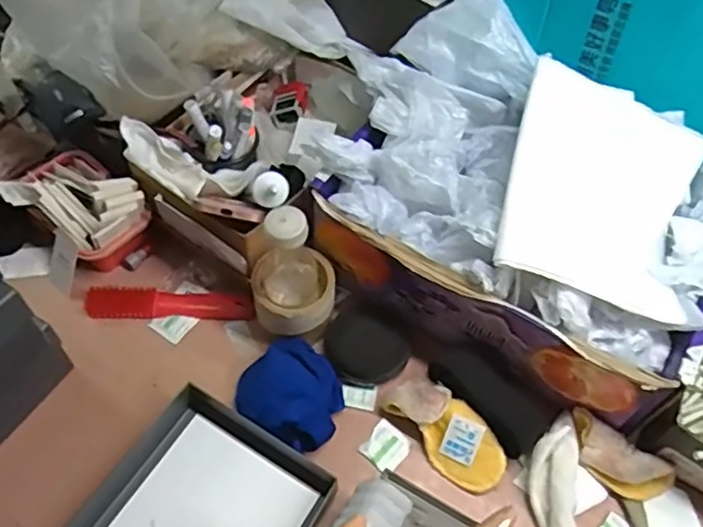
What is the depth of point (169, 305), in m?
0.73
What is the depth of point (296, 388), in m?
0.64
